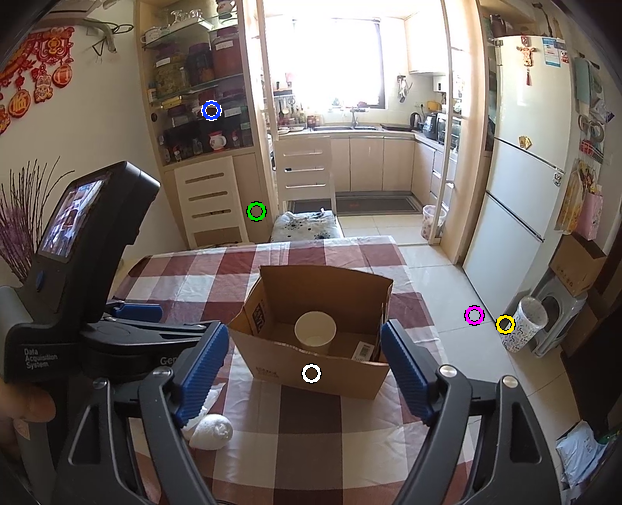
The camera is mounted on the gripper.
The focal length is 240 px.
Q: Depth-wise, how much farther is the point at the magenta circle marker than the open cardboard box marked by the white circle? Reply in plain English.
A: It's 90.9cm deeper.
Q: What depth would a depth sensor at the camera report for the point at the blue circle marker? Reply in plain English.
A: Approximately 109.0cm.
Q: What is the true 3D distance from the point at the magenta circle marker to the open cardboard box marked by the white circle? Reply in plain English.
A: About 143.0cm, straight-line.
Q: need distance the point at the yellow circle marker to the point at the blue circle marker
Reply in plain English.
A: Estimated: 222.9cm.
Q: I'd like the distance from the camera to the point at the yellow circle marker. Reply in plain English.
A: Estimated at 109.7cm.
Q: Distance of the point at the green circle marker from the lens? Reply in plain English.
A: I'd estimate 137.3cm.
